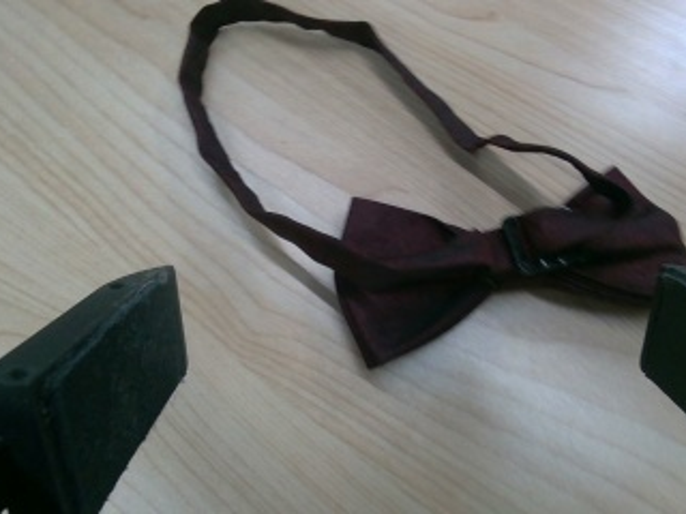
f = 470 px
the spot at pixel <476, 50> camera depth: 19.6 cm
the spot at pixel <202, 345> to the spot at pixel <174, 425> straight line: 2.6 cm
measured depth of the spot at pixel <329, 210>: 17.5 cm
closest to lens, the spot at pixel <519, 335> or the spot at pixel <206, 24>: the spot at pixel <519, 335>
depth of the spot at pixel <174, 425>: 15.4 cm
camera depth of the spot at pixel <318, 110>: 18.9 cm
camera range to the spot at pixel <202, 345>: 16.1 cm
